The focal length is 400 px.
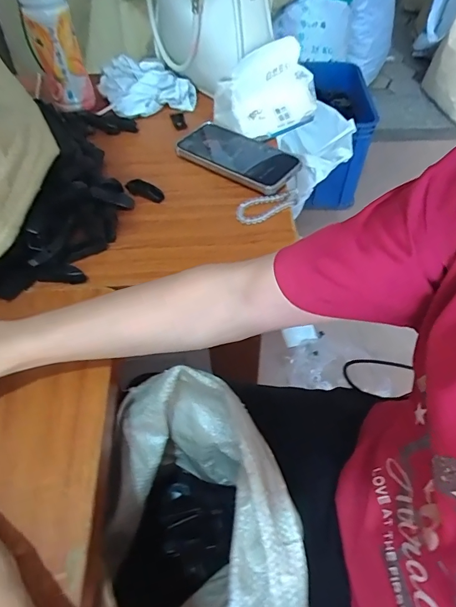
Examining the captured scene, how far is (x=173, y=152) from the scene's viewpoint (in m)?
0.600

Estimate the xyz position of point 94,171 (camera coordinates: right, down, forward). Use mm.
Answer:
(-177, -171, 556)

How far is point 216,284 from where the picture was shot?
0.326 meters

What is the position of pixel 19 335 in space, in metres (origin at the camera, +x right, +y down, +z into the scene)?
(-0.168, 0.027, 0.327)

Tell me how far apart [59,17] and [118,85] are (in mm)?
108

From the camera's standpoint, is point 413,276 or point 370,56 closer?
point 413,276

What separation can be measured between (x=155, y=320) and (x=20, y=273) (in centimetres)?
18.2

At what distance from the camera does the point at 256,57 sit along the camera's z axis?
56.8 centimetres

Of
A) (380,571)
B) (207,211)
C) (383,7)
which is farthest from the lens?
(383,7)

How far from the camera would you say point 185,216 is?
0.513 m

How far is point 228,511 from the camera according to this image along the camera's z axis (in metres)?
0.542

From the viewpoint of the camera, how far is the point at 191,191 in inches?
21.41

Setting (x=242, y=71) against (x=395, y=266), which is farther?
(x=242, y=71)

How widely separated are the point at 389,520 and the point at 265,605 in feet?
0.414

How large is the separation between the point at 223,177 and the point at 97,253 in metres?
0.199

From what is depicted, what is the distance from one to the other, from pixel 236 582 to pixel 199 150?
1.685 feet

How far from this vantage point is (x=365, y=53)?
170.3 cm

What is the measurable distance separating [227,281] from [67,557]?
24.0 centimetres

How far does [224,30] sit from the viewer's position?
24.17 inches

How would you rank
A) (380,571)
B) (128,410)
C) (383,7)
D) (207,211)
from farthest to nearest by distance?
(383,7) > (207,211) > (128,410) > (380,571)

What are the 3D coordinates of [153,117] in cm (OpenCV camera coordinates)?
(-11.4, -28.4, 65.5)

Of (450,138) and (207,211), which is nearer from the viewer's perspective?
(207,211)

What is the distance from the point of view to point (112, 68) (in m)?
0.683
